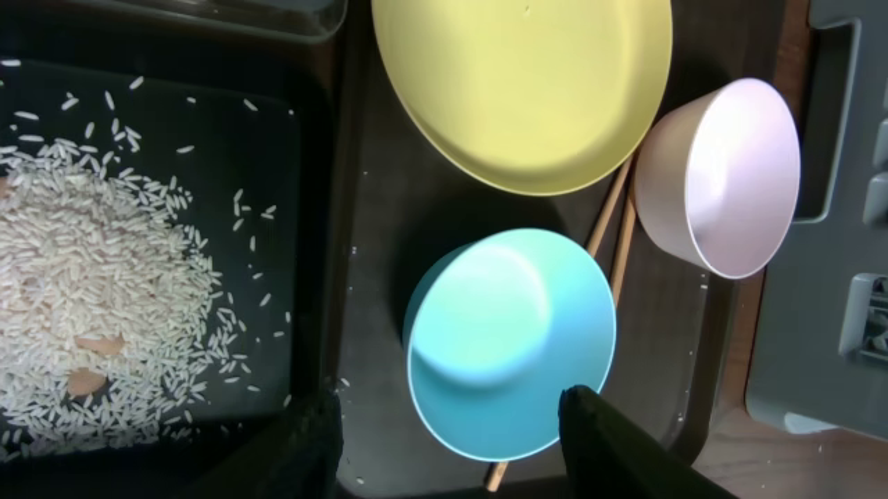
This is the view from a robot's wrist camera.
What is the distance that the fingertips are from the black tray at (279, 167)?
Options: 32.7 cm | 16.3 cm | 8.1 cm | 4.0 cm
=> 16.3 cm
